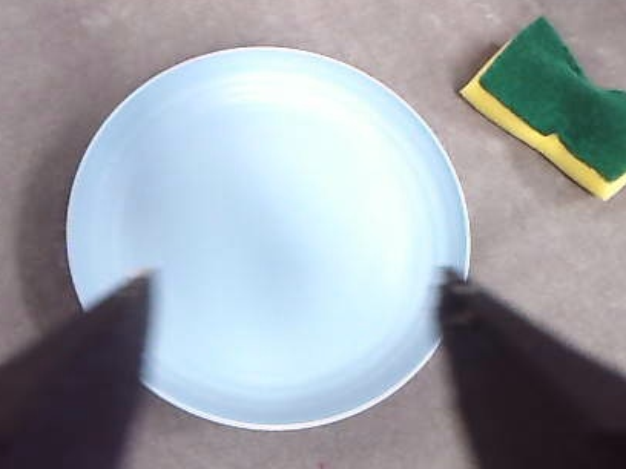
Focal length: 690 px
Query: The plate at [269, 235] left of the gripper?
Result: Yes
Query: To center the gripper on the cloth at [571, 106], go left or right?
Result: right
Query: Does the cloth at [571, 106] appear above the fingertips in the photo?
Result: Yes
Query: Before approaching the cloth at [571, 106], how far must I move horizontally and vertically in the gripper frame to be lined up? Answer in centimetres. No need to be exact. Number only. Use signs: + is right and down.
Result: (16, 4)
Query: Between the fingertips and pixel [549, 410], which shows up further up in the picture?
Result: The fingertips
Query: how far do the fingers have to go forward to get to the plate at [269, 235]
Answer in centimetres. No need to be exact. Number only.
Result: 21
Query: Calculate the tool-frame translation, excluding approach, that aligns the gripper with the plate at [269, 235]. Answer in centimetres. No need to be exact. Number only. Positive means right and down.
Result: (-1, 10)
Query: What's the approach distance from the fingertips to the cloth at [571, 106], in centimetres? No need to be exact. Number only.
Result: 26
